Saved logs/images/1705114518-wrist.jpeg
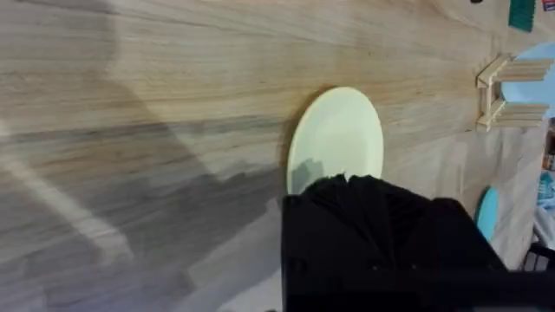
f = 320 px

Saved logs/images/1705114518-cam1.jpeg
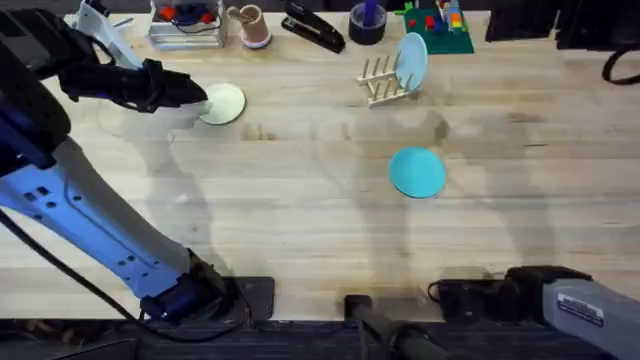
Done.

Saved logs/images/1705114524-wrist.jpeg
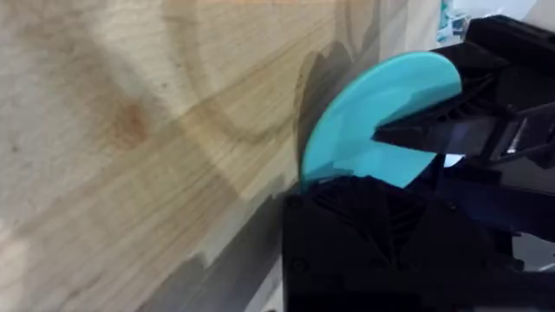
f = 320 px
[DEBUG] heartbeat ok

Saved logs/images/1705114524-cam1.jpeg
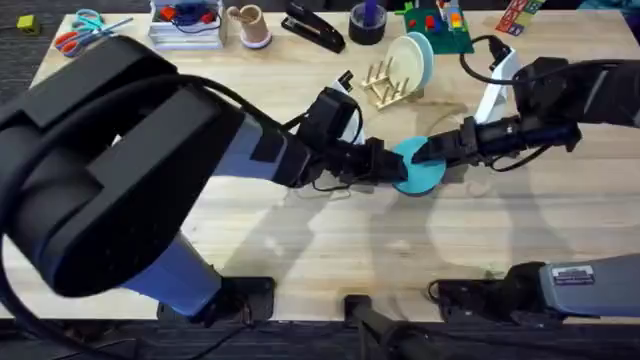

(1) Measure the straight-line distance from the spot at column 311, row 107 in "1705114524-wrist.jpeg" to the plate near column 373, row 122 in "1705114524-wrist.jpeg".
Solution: 3.7 centimeters
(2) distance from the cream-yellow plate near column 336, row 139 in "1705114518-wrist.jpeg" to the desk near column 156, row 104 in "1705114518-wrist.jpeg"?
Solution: 13.7 centimeters
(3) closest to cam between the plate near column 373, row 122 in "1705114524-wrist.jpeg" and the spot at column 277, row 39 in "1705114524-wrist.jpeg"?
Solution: The spot at column 277, row 39 in "1705114524-wrist.jpeg"
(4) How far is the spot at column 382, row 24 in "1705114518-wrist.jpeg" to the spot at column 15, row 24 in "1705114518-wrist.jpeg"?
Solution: 24.6 centimeters
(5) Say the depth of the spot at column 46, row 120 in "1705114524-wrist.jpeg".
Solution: 6.4 centimeters
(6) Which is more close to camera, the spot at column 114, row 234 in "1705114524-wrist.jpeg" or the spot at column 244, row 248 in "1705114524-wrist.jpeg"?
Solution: The spot at column 114, row 234 in "1705114524-wrist.jpeg"
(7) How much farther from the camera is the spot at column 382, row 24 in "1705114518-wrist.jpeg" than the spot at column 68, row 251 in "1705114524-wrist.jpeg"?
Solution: 19.1 centimeters
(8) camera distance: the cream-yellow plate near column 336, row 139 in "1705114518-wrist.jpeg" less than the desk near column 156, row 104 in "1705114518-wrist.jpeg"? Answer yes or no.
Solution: No
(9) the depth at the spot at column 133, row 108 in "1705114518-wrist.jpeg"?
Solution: 13.8 centimeters
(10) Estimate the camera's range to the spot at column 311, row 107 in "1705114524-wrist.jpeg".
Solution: 17.8 centimeters
